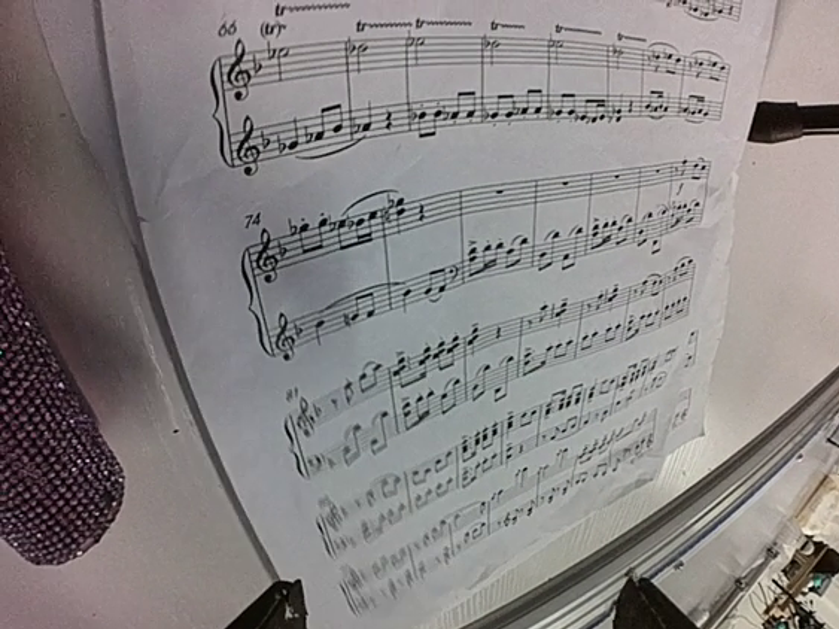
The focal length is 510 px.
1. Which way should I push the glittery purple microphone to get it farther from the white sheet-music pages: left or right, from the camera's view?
Left
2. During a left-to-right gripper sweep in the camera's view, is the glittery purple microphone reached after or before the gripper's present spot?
Before
